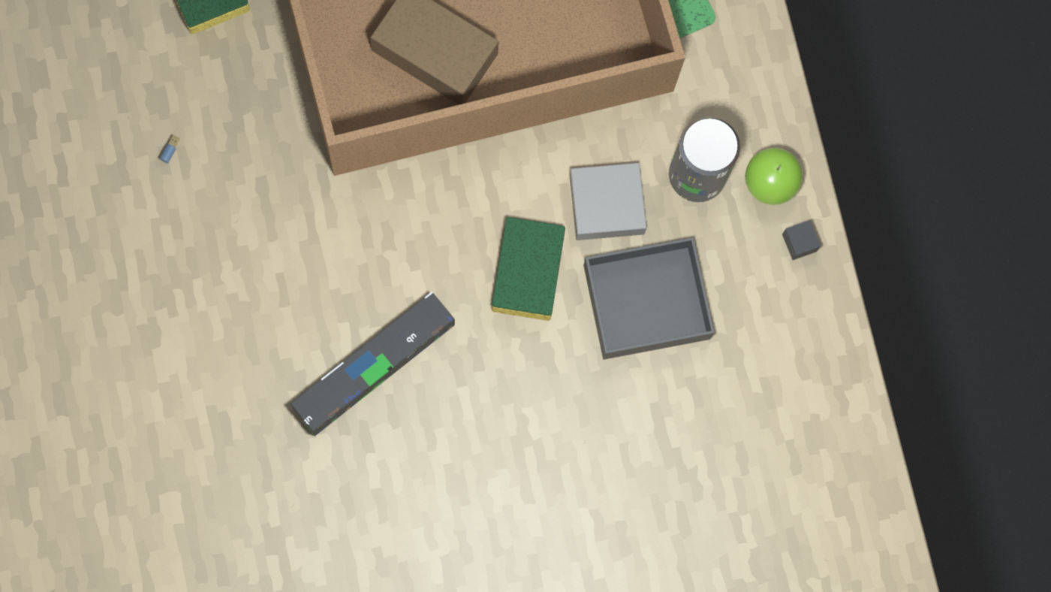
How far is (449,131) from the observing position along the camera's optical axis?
2.309m

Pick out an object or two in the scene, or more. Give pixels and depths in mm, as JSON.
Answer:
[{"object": "block", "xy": [801, 240], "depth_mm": 2334}, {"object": "can", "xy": [703, 159], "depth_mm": 2250}]

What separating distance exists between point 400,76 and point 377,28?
0.220 ft

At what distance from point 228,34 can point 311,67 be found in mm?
177

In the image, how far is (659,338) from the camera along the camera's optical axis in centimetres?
232.8

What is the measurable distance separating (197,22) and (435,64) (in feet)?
0.904

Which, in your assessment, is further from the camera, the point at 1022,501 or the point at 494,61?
the point at 1022,501

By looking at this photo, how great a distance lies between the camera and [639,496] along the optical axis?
2293mm

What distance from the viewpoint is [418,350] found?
2296 millimetres

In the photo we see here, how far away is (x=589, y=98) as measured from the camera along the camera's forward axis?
2328 millimetres

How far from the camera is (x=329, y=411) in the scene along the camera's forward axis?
7.421ft

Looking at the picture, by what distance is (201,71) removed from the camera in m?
2.378

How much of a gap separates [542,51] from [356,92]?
0.713 ft

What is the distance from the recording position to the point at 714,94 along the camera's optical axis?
239.4 centimetres

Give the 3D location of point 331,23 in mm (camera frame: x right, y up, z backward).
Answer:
(-222, 312, -2392)

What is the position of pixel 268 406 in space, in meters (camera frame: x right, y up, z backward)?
(-0.283, -0.122, -2.299)

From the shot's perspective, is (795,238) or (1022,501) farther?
(1022,501)
